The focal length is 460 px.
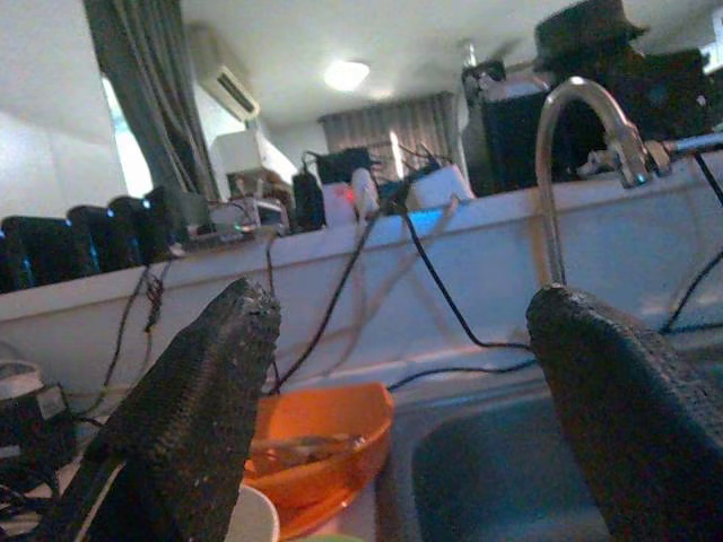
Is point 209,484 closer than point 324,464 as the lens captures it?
Yes

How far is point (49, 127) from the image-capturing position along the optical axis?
100.9 cm

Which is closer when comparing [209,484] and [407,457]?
[209,484]

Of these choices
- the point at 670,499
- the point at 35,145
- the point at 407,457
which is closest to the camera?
the point at 670,499

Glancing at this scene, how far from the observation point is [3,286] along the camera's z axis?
667 millimetres

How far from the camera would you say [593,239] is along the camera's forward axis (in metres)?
0.60

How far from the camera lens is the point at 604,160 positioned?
0.38m

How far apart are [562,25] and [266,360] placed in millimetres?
799

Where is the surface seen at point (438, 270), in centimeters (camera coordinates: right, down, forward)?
(9.6, 0.0, 59.8)

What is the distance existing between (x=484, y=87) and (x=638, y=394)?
819 millimetres

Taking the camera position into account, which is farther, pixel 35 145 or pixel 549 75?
pixel 35 145

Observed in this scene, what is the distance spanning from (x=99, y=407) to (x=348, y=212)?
1.434ft

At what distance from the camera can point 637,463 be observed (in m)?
0.07

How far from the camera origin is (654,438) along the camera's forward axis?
2.46 inches

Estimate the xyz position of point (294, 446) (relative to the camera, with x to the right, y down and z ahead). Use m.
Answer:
(-0.067, 0.166, 0.431)

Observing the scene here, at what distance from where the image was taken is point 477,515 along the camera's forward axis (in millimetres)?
519

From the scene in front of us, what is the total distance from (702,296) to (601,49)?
38.8 cm

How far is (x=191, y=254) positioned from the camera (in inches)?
22.60

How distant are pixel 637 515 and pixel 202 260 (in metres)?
0.60

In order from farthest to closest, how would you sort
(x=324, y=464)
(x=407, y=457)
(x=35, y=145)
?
(x=35, y=145) → (x=407, y=457) → (x=324, y=464)

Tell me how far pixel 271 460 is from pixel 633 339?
415mm

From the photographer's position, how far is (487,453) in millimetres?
529

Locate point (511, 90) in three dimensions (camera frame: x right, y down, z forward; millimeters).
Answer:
(223, -274, 695)
